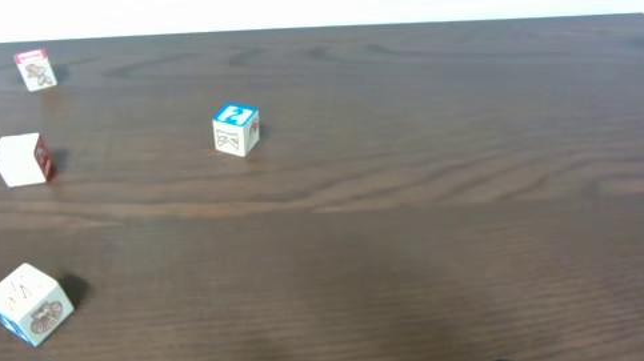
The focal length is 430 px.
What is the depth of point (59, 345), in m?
0.25
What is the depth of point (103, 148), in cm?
38.2
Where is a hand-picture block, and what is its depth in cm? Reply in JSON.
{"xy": [22, 153], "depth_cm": 32.9}
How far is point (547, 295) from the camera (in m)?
0.27
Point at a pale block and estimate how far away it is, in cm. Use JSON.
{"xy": [34, 64], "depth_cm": 44.4}
